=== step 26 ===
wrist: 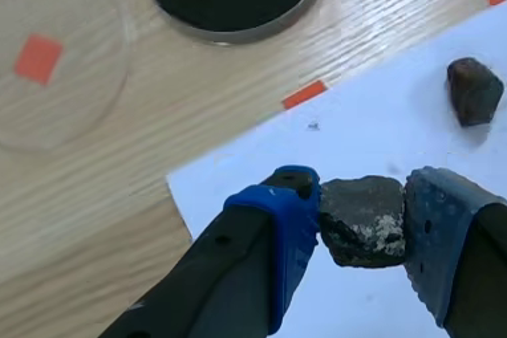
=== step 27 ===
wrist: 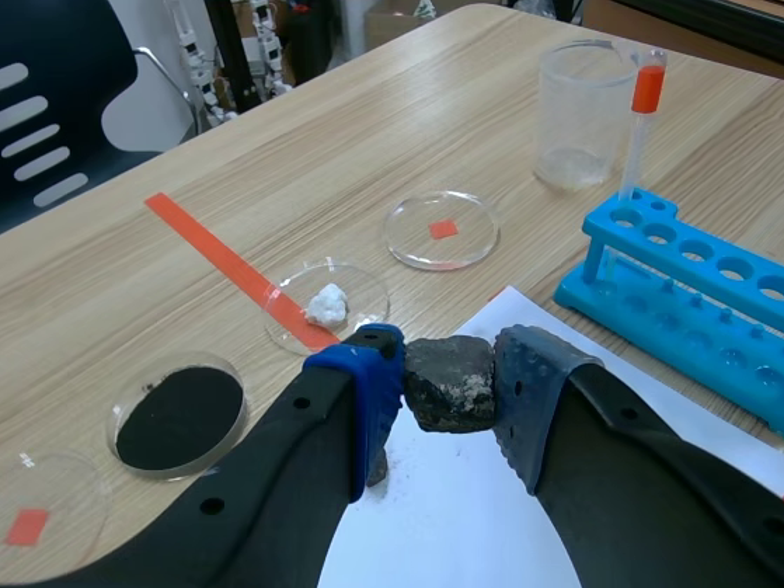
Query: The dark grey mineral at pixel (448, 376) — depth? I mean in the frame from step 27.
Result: Looks like 136 mm.
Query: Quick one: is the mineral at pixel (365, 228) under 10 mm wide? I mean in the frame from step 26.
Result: nope
